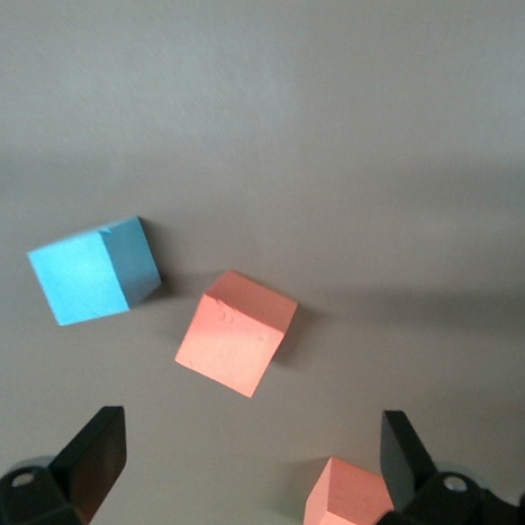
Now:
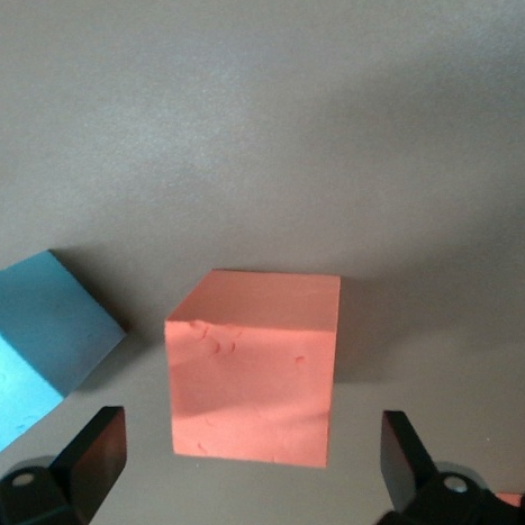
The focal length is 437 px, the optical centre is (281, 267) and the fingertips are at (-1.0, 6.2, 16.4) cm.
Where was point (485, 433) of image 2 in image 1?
[340, 420]
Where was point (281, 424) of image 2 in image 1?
[238, 367]
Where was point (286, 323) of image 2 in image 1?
[262, 319]
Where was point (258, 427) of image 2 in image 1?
[225, 364]
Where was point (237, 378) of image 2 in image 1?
[227, 336]
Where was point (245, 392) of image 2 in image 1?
[227, 345]
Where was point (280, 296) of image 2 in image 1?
[263, 302]
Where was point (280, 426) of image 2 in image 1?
[236, 368]
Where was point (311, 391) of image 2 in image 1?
[260, 358]
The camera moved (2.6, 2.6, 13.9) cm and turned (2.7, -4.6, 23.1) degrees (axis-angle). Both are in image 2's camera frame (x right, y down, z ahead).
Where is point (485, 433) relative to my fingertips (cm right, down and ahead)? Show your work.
Match in image 1: (340, 420)
Lens distortion: small
With the camera's turn undone = (340, 420) rotated by (-2.7, 4.6, -23.1) degrees = (438, 402)
Shift in x = 438 - 485 = -47 px
Pixels from centre = 438 - 281 = 157 px
Depth = (focal length · move right - pixels from centre · move ahead) / shift = (437 · 2.6 - 157 · 13.9) / (-47) = (1136.2 - 2182.3) / (-47) = -1046.1 / (-47) = 22.3 cm
Right of the camera = (x - centre x) · depth / focal length = (485 - 281) · 22.3 / 437 = 10.4 cm
Down from the camera = (y - centre y) · depth / focal length = (433 - 267) · 22.3 / 437 = 8.5 cm
Offset = (right, down, depth) - fingertips = (10.4, 8.5, 22.3) - (-1.0, 6.2, 16.4) = (11.4, 2.3, 5.9) cm
Between the fingers? no
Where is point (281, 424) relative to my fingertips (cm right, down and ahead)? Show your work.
Match in image 1: (238, 367)
Lens distortion: small
With the camera's turn undone = (238, 367) rotated by (-2.7, 4.6, -23.1) degrees = (319, 390)
Shift in x = 319 - 281 = 38 px
Pixels from centre = 319 - 281 = 38 px
Depth = (focal length · move right - pixels from centre · move ahead) / shift = (437 · 2.6 - 38 · 13.9) / 38 = (1136.2 - 528.2) / 38 = 608 / 38 = 16.0 cm
Right of the camera = (x - centre x) · depth / focal length = (281 - 281) · 16.0 / 437 = 0.0 cm
Down from the camera = (y - centre y) · depth / focal length = (424 - 267) · 16.0 / 437 = 5.7 cm
Offset = (right, down, depth) - fingertips = (0.0, 5.7, 16.0) - (-1.0, 6.2, 16.4) = (1.0, -0.5, -0.4) cm
Between the fingers? yes
